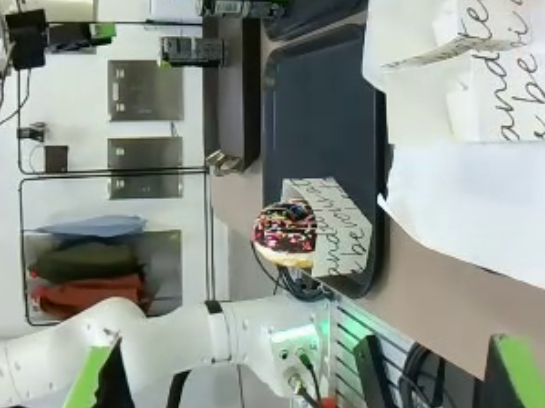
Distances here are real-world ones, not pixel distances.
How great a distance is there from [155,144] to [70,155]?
1.685ft

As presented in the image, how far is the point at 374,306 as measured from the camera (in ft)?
2.004

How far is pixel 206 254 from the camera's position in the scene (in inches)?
162.62

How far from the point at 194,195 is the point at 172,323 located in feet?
9.770

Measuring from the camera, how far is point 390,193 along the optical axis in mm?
486

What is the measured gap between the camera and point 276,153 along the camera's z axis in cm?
82.5

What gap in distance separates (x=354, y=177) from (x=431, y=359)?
26.6cm

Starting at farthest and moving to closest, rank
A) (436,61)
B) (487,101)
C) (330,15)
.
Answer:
1. (330,15)
2. (436,61)
3. (487,101)

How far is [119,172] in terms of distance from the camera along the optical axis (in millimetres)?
3829

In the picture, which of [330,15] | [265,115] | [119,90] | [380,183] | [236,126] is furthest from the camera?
[119,90]

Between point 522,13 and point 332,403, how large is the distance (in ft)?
2.635

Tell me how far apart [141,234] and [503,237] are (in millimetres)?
3710

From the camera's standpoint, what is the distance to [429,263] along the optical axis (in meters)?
0.511

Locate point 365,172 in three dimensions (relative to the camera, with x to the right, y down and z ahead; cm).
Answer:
(8.4, -2.9, 59.5)

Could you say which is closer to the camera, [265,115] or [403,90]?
[403,90]

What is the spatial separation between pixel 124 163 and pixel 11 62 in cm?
294.4

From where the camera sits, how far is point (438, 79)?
16.15 inches

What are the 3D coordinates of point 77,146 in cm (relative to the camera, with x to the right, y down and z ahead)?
(-113.1, -32.3, 371.3)

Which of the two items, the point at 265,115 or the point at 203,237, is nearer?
the point at 265,115

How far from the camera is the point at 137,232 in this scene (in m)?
3.941

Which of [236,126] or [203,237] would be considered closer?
[236,126]

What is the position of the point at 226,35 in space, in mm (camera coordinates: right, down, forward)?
(-73, -264, 1015)

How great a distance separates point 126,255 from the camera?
391.9 cm
